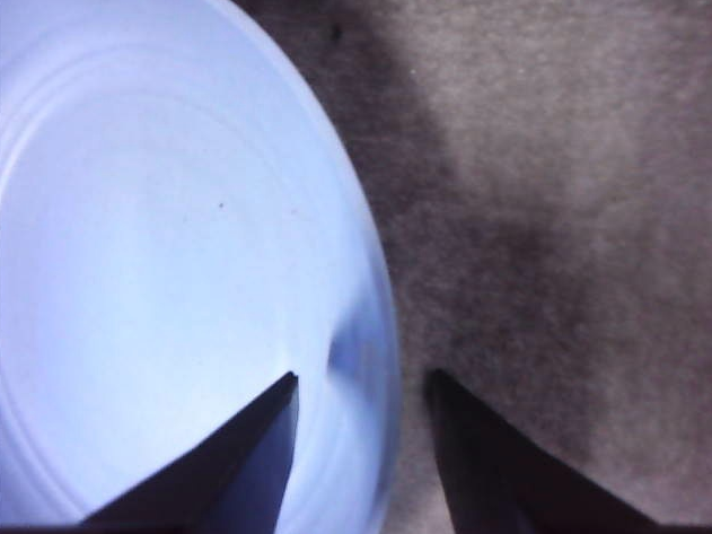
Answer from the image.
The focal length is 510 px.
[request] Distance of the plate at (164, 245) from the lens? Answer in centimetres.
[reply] Its depth is about 15.9 centimetres.
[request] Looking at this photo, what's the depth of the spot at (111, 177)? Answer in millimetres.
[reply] It's 166 millimetres away.
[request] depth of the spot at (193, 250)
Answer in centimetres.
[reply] Depth: 15.4 centimetres.
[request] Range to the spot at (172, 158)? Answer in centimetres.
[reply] 15.4 centimetres or so.
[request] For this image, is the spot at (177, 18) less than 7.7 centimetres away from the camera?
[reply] No.
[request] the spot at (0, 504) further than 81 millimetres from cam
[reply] Yes.
